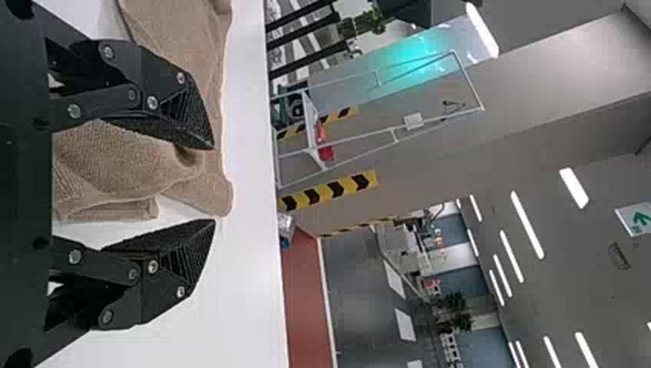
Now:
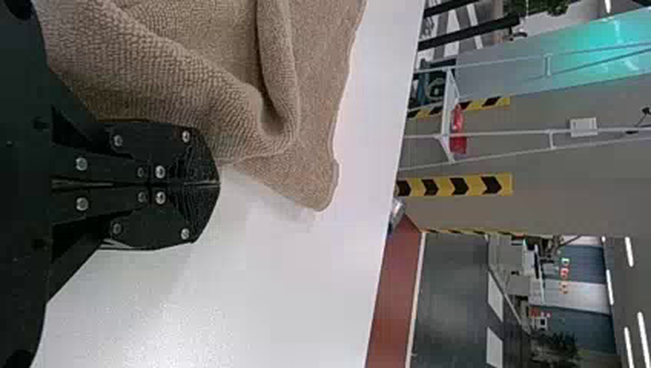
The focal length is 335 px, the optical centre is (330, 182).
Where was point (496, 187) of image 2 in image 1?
[365, 183]
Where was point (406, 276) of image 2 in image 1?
[312, 283]
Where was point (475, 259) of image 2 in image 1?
[369, 251]
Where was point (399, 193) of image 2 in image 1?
[287, 209]
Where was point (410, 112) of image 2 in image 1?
[279, 134]
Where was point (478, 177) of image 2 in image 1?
[349, 177]
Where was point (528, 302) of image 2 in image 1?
[421, 276]
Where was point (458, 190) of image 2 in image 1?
[336, 193]
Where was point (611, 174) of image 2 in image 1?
[439, 152]
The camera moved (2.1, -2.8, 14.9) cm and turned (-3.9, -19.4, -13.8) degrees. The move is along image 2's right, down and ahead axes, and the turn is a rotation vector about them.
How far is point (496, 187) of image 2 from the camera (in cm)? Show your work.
In image 1: (365, 183)
Lens distortion: small
With the camera's turn undone = (365, 183) rotated by (3.9, 19.4, 13.8) degrees = (489, 183)
Disparity in x = 489 - 496 = -7 px, too small to triangulate
Estimated depth ≈ 200.8 cm
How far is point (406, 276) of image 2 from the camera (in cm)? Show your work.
In image 1: (312, 283)
Lens distortion: small
With the camera's turn undone = (312, 283) rotated by (3.9, 19.4, 13.8) degrees = (405, 268)
Disparity in y = 268 - 276 = -8 px, too small to triangulate
Estimated depth ≈ 265.1 cm
